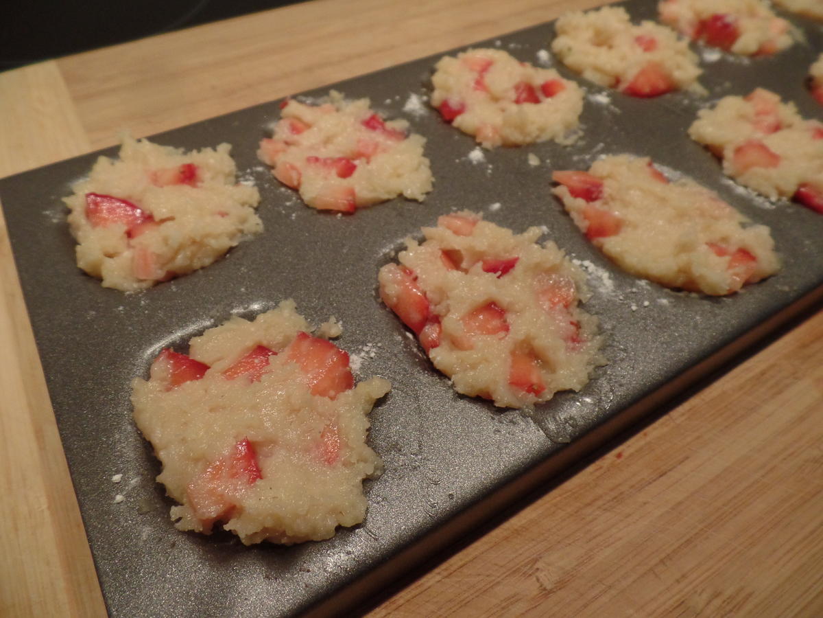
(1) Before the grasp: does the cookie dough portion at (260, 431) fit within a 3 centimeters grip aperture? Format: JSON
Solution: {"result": false}
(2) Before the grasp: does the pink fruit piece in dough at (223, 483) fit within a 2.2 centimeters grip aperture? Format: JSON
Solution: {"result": true}
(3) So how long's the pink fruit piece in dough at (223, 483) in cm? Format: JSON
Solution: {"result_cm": 2.2}
